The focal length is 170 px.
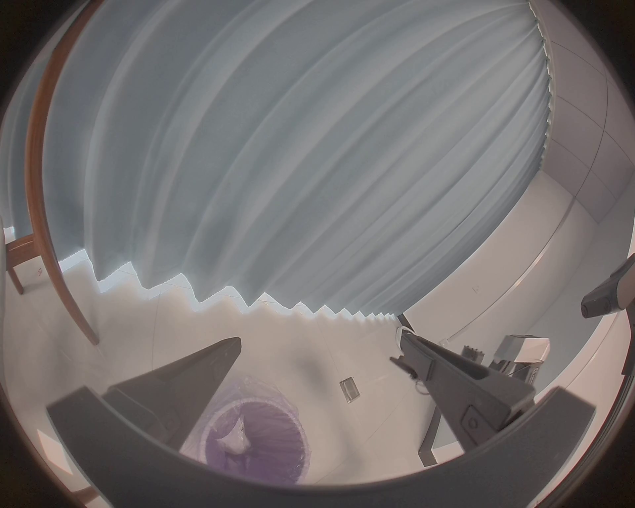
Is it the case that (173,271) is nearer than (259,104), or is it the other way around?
(259,104)

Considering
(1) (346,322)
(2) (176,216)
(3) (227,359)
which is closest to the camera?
(3) (227,359)

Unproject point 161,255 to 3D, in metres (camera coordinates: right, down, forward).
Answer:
(-0.444, 0.003, 0.384)

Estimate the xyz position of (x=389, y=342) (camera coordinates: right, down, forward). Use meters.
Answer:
(0.669, 0.818, 1.409)

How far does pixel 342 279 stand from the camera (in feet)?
2.86

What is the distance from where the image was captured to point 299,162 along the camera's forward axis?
0.35 m

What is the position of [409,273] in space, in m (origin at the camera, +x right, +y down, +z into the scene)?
(0.621, 0.127, 1.074)

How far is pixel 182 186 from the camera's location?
0.30 metres

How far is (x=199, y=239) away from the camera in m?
0.48

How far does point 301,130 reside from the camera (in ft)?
1.05

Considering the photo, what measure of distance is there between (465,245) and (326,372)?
1508 millimetres

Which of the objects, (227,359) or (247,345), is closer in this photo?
(227,359)

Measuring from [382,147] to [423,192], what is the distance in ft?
1.02

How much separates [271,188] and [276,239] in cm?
24.1

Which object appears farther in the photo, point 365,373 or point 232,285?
point 365,373

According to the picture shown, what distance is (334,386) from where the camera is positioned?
701mm

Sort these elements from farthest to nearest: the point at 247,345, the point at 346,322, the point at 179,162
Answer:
1. the point at 346,322
2. the point at 247,345
3. the point at 179,162

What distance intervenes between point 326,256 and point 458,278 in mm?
1890

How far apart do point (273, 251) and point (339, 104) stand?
48.6 cm

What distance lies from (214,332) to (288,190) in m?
0.56

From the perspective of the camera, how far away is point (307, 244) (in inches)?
21.95

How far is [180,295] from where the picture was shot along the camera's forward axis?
52.6 centimetres

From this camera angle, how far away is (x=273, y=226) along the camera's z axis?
566 millimetres
